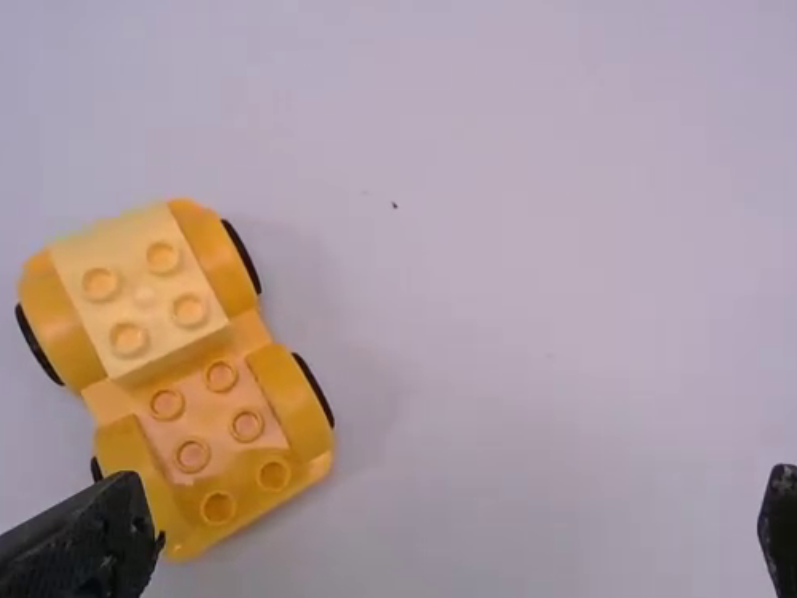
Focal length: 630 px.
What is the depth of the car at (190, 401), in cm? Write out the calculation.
Physical size ≈ 9.0 cm
Edge pixels: (95, 224), (253, 519)
Size in the image = √((253 - 95)² + (519 - 224)²) = 335 px
Depth = focal length × physical size / size in the image = 630 × 9.0 / 335 = 16.9 cm
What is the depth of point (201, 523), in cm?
16.3
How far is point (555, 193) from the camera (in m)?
0.255
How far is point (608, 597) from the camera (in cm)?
21.0
